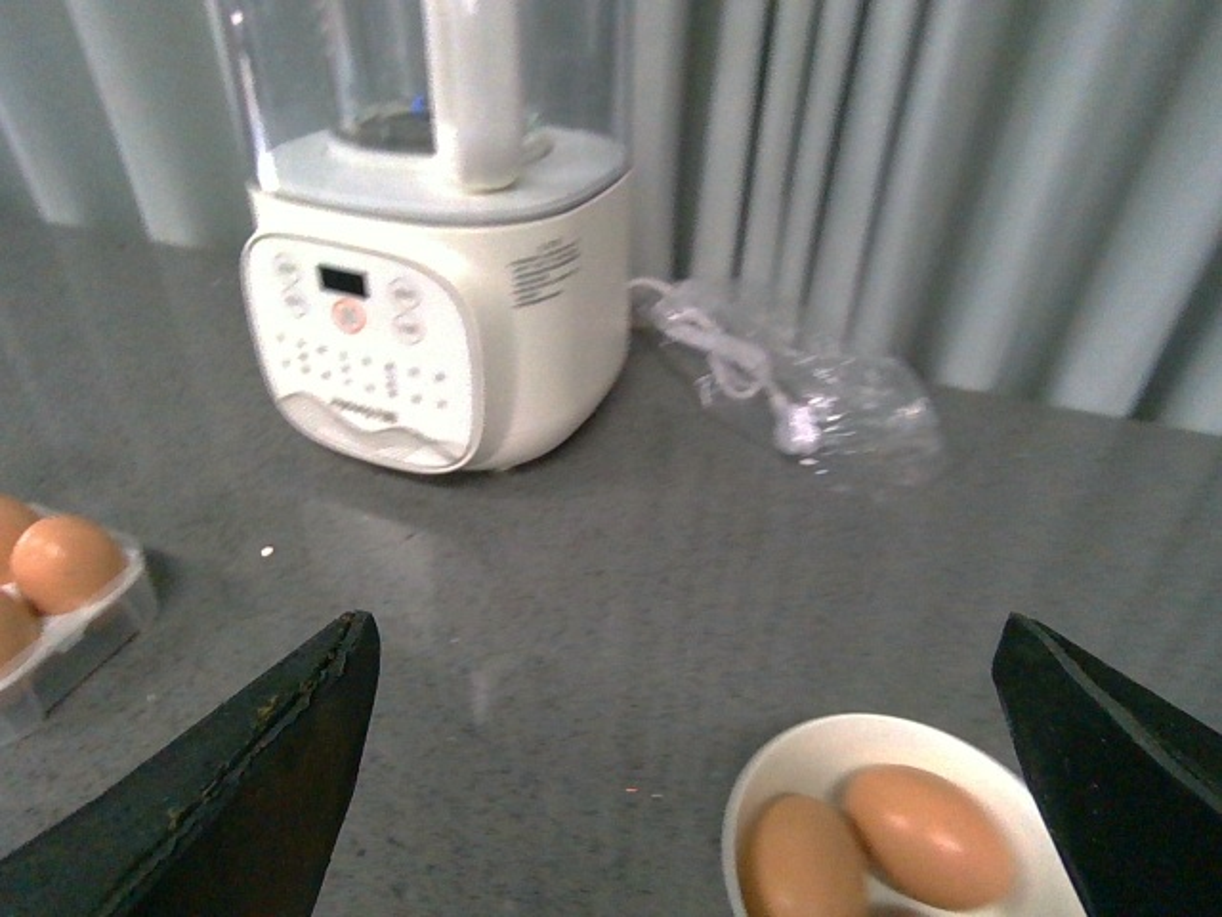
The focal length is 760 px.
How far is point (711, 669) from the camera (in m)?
0.405
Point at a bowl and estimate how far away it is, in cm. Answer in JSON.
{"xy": [812, 755], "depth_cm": 31.3}
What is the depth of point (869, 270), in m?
0.622
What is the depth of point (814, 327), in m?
0.649
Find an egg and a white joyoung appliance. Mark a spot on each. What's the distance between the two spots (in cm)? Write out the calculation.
Egg: at (799, 860), depth ~ 27.0 cm
White joyoung appliance: at (434, 258), depth ~ 40.6 cm
Offset across the image ~ 30.0 cm
Depth offset = 40.6 - 27.0 = 13.6 cm
Distance = sqrt(offset across the image**2 + depth offset**2) = sqrt(30.0**2 + 13.6**2) = 32.9 cm
